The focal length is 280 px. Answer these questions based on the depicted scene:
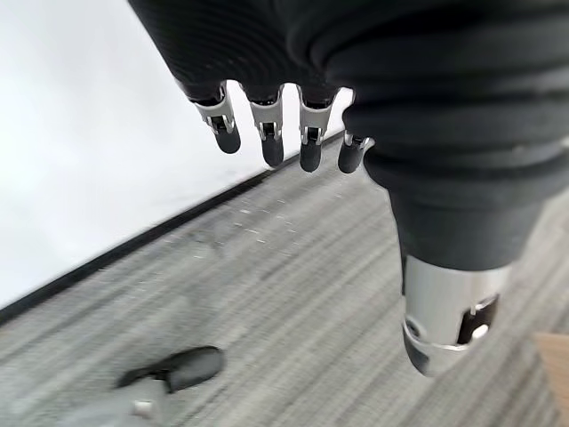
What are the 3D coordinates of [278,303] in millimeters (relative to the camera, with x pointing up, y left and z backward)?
(-160, 24, -598)

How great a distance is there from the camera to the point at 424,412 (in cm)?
63.5

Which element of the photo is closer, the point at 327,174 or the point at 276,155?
the point at 276,155

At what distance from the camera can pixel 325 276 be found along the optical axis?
646mm

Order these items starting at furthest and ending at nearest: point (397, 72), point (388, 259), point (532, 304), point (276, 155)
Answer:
point (532, 304) > point (388, 259) > point (276, 155) > point (397, 72)

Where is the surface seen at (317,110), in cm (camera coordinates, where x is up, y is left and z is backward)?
(5.7, -1.3, -13.4)

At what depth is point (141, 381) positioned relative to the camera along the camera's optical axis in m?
0.494

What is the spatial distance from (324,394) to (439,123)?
2.118 ft

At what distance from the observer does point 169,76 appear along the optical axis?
0.732ft

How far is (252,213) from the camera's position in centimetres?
62.9

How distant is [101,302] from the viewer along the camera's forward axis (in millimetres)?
506

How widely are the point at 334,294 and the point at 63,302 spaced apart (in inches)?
20.58

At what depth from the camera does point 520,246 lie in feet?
0.199

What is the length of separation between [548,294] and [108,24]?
1.174 m

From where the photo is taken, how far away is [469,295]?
68 millimetres

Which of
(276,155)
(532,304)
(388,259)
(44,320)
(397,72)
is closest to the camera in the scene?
(397,72)

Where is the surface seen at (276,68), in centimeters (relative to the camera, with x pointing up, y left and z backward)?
(4.1, 0.4, -7.1)

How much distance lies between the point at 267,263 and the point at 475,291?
55.7cm

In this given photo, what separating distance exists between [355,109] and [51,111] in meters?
0.223

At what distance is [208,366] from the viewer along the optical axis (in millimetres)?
531

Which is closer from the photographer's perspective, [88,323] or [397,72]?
[397,72]

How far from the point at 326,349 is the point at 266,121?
56.8cm

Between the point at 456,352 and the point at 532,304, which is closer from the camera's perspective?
the point at 456,352
